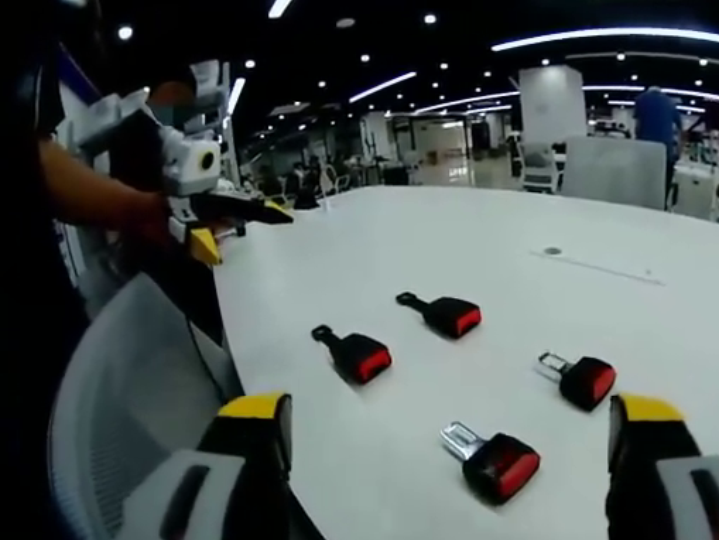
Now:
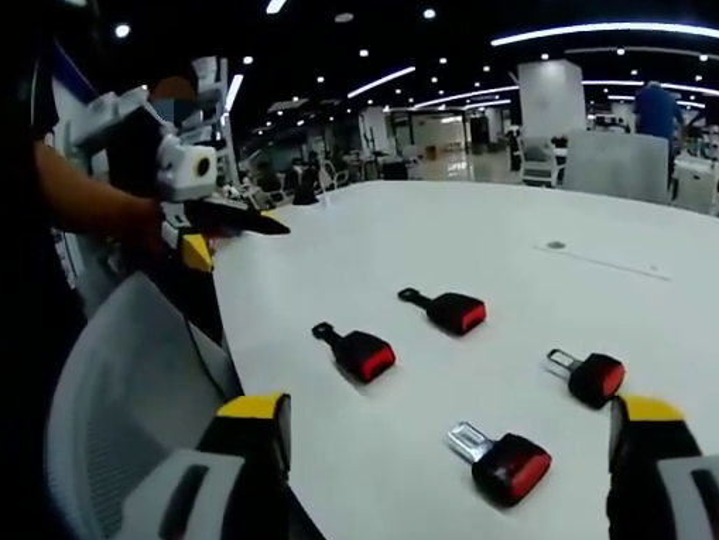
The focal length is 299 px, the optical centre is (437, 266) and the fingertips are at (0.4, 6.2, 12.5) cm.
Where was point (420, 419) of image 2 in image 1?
[414, 419]
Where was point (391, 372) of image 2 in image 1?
[388, 374]
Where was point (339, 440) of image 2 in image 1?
[336, 439]
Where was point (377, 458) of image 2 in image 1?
[373, 457]
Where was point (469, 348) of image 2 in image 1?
[464, 351]
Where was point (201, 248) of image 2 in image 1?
[208, 241]
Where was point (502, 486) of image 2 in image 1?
[491, 484]
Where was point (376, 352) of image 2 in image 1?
[373, 354]
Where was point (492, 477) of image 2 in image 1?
[482, 475]
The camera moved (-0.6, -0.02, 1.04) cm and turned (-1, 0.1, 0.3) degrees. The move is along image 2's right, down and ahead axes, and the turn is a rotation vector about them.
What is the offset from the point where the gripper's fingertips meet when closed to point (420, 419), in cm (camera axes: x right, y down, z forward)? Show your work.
Match in image 1: (414, 419)
Lens distortion: too large to triangulate
Estimated depth ≈ 25.8 cm
Right of the camera ≈ -1.7 cm
Down from the camera ≈ 14.5 cm
From the fingertips = (right, down, depth) − fingertips = (-1.7, 14.5, 25.8) − (0.4, 6.2, 12.5) = (-2.1, 8.3, 13.3) cm
If I closed now, would that point be between the fingertips? no
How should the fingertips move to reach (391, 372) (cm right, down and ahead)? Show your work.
Match in image 1: (388, 374)
Lens distortion: small
Corrected for the turn = (388, 374) rotated by (1, -0.1, -0.3) degrees = (388, 368)
Shift in y = 368 − 372 = -4 px, too small to triangulate
Estimated depth ≈ 32.3 cm
Right of the camera ≈ -5.2 cm
Down from the camera ≈ 12.1 cm
From the fingertips = (right, down, depth) − fingertips = (-5.2, 12.1, 32.3) − (0.4, 6.2, 12.5) = (-5.6, 5.9, 19.8) cm
If I closed now, would that point be between the fingertips? no
